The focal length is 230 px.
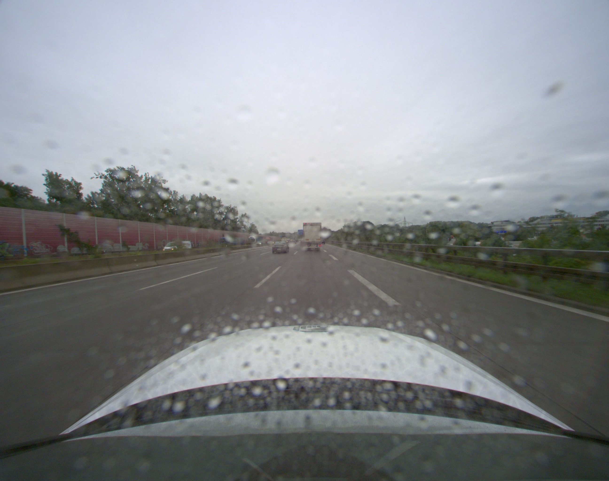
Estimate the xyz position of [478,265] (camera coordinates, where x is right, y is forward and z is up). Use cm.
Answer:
(635, 853, -97)

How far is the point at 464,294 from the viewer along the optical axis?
6.09m

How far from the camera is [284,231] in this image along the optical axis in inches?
1221

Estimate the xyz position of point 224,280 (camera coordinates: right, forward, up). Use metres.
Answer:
(-3.28, 8.89, -1.60)

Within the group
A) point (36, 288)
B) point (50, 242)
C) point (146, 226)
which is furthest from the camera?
point (146, 226)

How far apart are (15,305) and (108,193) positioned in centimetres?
9098

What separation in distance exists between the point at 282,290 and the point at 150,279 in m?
6.39

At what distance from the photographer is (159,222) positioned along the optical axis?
186ft

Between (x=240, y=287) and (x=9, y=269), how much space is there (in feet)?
27.0

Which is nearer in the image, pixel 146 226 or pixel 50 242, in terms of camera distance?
pixel 50 242

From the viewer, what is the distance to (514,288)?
21.3 ft

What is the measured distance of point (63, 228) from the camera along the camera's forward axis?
2882 centimetres

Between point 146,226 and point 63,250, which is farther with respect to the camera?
point 146,226

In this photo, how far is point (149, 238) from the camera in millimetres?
43898

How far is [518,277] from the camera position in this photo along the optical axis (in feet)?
24.2

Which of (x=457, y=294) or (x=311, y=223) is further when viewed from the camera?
(x=311, y=223)

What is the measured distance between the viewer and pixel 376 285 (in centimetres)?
762

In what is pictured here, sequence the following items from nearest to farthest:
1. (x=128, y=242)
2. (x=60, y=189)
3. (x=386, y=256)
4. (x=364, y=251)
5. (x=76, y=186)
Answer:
1. (x=386, y=256)
2. (x=364, y=251)
3. (x=128, y=242)
4. (x=60, y=189)
5. (x=76, y=186)

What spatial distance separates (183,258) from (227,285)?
12.9 metres

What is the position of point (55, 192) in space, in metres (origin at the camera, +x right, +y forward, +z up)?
(-76.35, 68.58, 13.97)

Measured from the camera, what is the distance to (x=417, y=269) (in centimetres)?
1134

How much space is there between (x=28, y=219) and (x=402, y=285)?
3902cm

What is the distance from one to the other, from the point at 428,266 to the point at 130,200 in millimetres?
83158
